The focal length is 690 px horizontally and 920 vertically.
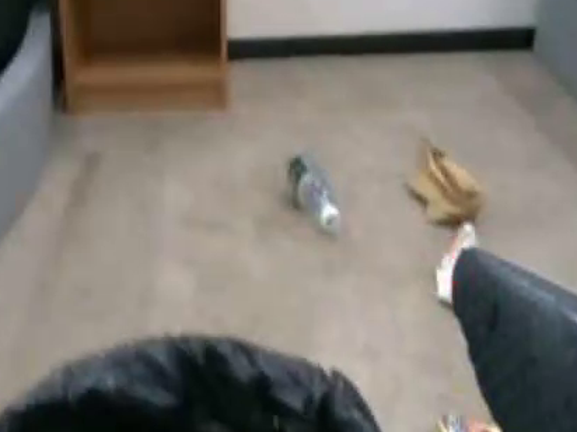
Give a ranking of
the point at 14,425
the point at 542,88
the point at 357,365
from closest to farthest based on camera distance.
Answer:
the point at 14,425, the point at 357,365, the point at 542,88

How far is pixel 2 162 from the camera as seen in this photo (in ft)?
3.80

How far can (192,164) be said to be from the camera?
4.765 ft

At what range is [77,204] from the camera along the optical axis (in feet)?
4.22

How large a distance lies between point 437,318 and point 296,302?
0.20 metres

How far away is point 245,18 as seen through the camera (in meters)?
1.96

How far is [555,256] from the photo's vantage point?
3.983ft

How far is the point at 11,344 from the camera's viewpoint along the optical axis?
946 millimetres

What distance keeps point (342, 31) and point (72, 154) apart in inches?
33.66

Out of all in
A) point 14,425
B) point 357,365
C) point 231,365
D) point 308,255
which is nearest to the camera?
point 14,425

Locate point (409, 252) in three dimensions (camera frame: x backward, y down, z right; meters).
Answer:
(-1.200, 0.047, 0.192)

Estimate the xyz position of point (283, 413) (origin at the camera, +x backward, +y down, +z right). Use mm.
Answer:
(-464, 100, -4)

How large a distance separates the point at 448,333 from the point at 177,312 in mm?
391

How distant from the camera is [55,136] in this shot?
5.046 ft

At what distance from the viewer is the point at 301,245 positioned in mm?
1213

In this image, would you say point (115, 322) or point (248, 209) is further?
point (248, 209)

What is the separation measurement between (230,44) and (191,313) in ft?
3.46

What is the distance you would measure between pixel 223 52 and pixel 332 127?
301 millimetres

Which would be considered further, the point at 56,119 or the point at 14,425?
the point at 56,119

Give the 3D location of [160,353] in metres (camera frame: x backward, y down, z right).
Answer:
(-0.480, 0.074, -0.091)

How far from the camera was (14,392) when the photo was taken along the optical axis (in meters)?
0.86

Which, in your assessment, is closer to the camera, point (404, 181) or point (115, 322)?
point (115, 322)

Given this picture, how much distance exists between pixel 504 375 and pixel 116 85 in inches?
63.85
